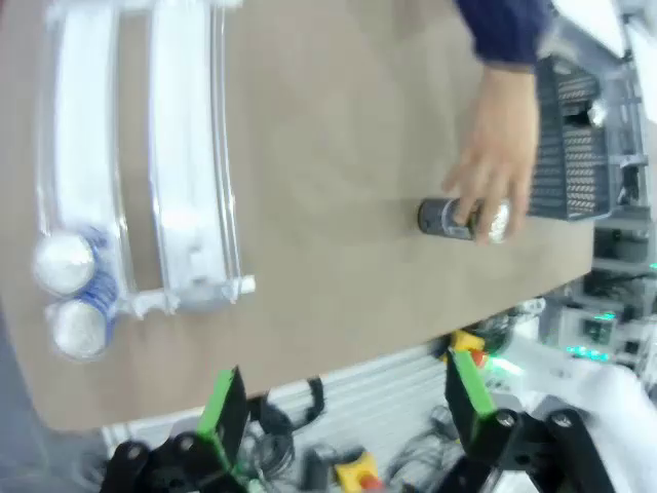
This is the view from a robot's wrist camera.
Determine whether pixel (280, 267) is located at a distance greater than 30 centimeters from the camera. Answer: yes
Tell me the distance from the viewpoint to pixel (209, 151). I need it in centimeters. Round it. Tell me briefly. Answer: Estimated at 39 centimeters.
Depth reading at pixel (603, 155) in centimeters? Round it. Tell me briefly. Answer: Approximately 61 centimeters.
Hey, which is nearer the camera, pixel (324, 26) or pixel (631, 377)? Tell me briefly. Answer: Pixel (324, 26), it seems.
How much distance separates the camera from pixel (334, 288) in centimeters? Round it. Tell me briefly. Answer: Approximately 49 centimeters.
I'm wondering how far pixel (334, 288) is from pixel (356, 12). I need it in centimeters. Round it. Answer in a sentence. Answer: It comes to 39 centimeters.
